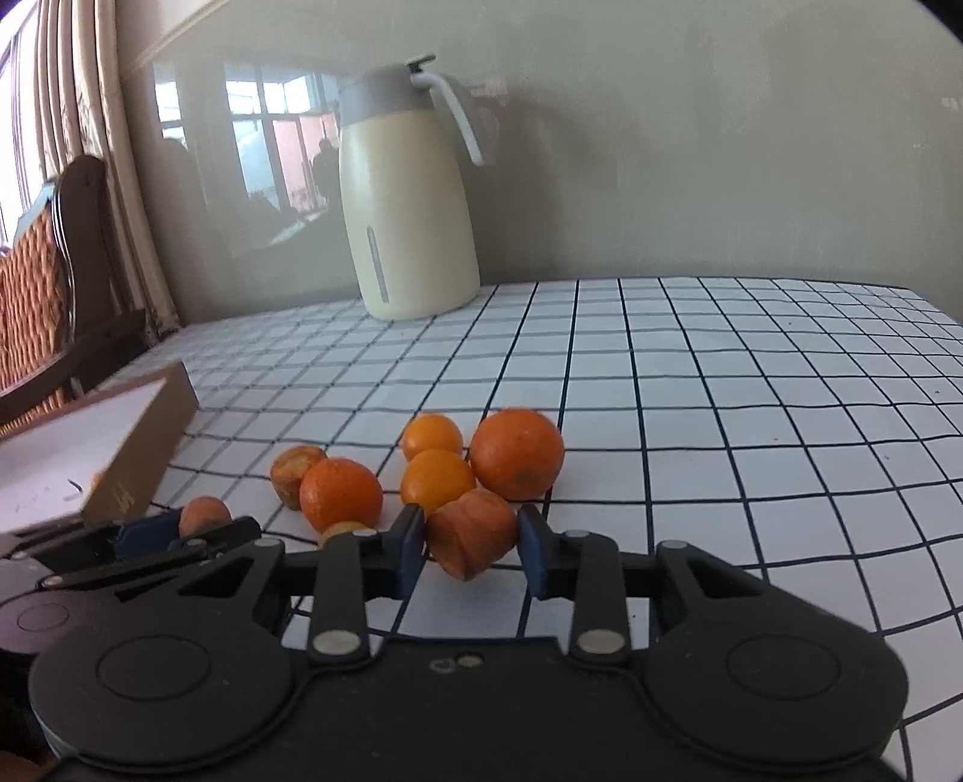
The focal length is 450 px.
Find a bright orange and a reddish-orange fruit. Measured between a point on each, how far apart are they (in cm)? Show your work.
Bright orange: pixel (436, 479), depth ≈ 18.9 cm
Reddish-orange fruit: pixel (339, 489), depth ≈ 19.0 cm
Difference in the image plane ≈ 4.4 cm
Depth difference = 19.0 − 18.9 = 0.1 cm
Total distance = √(difference in the image plane² + depth difference²) = √(4.4² + 0.1²) = 4.4 cm
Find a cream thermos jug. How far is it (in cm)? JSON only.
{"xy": [402, 191], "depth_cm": 39.3}
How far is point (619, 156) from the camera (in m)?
0.43
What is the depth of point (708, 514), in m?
0.17
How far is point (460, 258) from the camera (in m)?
0.44
